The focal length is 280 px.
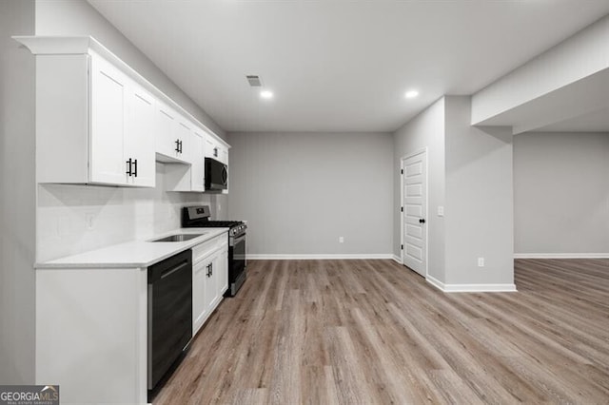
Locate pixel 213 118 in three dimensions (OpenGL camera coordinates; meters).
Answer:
(-1.66, 1.54, -5.14)

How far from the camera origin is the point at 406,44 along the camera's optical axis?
8.80 ft

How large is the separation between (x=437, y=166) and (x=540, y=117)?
1343 millimetres

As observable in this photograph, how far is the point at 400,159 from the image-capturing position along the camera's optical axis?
5.75m

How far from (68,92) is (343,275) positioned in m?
4.25

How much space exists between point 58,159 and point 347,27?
92.6 inches

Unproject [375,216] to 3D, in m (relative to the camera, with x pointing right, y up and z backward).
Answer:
(1.56, -0.30, -6.19)

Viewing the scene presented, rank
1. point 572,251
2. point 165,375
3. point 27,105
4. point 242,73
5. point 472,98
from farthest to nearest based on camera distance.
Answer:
point 572,251, point 472,98, point 242,73, point 165,375, point 27,105

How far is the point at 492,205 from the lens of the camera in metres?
4.00

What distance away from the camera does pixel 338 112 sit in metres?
4.77

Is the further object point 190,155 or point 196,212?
point 196,212

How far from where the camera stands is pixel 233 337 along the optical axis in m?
2.66

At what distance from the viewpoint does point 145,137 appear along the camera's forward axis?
235 cm

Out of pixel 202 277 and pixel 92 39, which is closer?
pixel 92 39

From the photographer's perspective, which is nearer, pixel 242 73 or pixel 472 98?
pixel 242 73

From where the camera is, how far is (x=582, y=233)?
20.0 feet

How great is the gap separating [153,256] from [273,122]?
13.0 feet

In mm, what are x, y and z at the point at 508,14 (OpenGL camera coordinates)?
(1631, 1502, -2246)

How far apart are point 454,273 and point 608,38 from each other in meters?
2.92

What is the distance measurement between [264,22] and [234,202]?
4227 millimetres

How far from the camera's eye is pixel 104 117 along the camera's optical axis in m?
1.85

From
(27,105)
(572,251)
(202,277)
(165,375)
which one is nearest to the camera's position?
(27,105)

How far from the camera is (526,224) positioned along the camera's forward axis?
6141 mm
